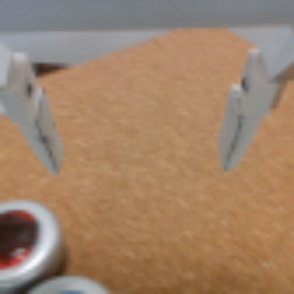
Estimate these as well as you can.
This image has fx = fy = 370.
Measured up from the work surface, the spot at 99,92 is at 0 millimeters.
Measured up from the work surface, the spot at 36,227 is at 39 millimeters.
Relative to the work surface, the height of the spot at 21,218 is 40 millimeters.
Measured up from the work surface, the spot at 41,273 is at 30 millimeters.
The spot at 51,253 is 35 millimeters above the work surface.
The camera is 261 millimeters above the work surface.
